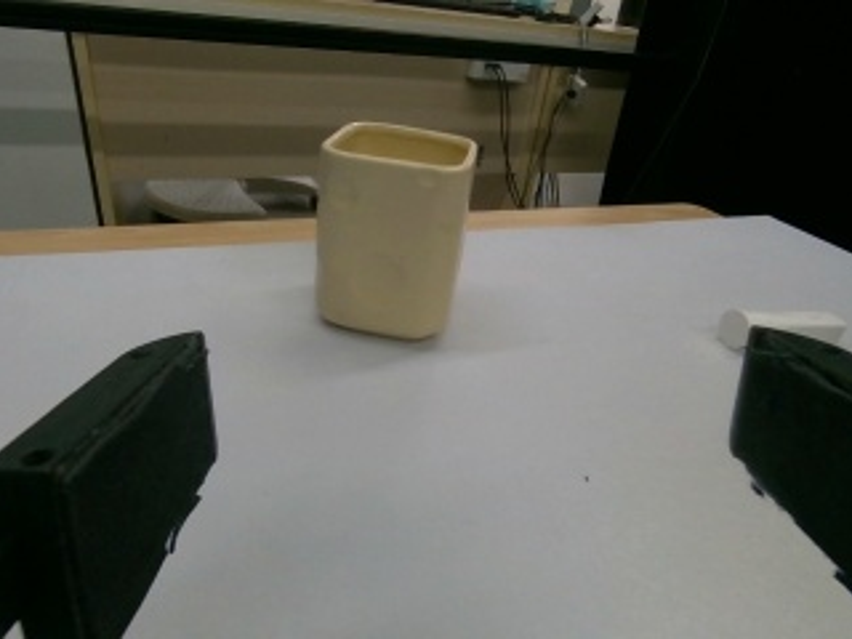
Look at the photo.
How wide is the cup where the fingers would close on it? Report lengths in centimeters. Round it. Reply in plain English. Looks like 8cm.
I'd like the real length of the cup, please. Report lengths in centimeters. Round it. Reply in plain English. Roughly 13cm at its longest.
